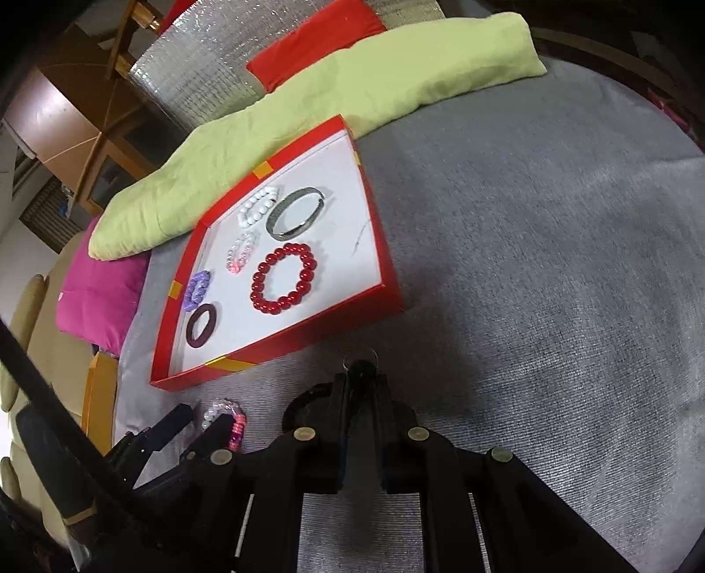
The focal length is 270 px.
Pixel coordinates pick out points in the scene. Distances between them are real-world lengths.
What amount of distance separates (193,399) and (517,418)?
25.1cm

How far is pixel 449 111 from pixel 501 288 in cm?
23.5

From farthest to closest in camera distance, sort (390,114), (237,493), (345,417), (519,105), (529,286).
1. (390,114)
2. (519,105)
3. (529,286)
4. (345,417)
5. (237,493)

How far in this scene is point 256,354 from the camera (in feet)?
0.543

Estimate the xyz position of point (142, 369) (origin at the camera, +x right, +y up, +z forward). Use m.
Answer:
(-0.325, -0.089, 0.307)

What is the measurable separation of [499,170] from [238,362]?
23.4cm

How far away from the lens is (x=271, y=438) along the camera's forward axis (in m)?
0.150

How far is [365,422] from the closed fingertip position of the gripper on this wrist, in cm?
2.1

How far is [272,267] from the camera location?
0.218 m

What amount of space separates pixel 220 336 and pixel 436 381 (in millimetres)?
185

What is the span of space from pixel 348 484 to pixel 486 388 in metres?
0.082

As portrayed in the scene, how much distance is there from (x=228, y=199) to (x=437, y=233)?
317mm

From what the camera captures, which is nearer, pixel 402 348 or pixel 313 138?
pixel 402 348

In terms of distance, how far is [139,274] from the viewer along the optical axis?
1.499 feet

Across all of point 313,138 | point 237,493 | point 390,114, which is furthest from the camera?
point 313,138

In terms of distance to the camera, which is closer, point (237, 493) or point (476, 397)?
point (237, 493)

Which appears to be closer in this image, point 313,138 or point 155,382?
point 155,382

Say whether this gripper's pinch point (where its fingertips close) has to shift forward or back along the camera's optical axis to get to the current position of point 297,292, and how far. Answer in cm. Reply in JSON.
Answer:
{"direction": "forward", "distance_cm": 5.4}

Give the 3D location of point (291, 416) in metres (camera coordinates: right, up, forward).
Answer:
(-0.038, -0.062, 0.146)

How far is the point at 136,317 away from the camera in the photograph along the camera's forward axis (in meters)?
0.395

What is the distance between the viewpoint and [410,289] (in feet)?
0.494

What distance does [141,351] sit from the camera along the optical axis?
33.6cm

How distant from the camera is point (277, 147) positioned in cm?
30.1

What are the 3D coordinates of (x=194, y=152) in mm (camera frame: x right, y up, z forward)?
(-322, 311, 394)

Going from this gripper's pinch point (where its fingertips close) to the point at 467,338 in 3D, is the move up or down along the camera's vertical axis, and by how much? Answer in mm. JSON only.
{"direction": "up", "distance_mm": 23}

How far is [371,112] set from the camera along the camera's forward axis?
0.257 meters

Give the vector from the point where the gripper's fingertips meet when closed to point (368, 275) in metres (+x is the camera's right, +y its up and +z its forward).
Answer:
(0.006, 0.058, 0.039)
